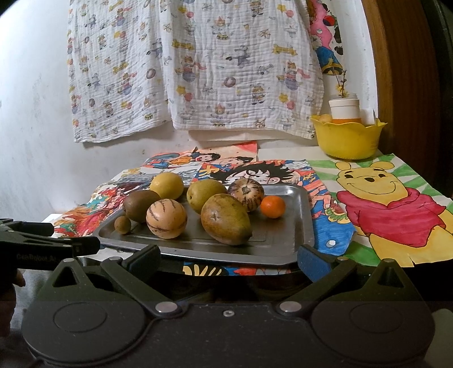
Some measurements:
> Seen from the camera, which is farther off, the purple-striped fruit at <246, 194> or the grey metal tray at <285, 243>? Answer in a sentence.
The purple-striped fruit sits farther back.
